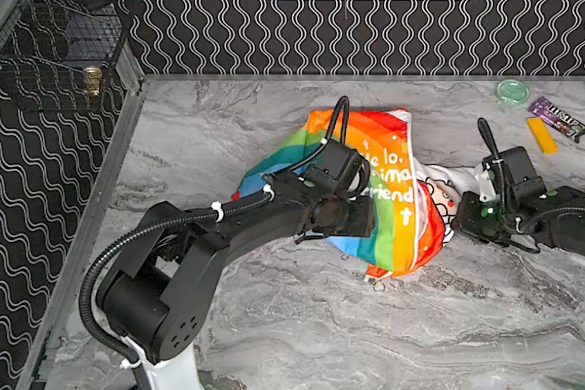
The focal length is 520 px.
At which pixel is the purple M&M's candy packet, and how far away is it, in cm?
(554, 115), 113.4 cm
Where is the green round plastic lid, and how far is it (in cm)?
(511, 90), 118.2 cm
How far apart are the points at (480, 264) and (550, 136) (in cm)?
34.4
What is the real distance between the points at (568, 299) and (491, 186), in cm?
29.9
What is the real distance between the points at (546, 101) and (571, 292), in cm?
44.3
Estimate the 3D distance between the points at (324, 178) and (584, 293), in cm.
51.8
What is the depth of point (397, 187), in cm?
93.2
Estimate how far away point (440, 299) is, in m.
0.893
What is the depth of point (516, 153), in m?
0.735
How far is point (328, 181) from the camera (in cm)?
74.0
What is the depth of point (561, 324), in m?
0.867
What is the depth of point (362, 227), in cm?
82.9
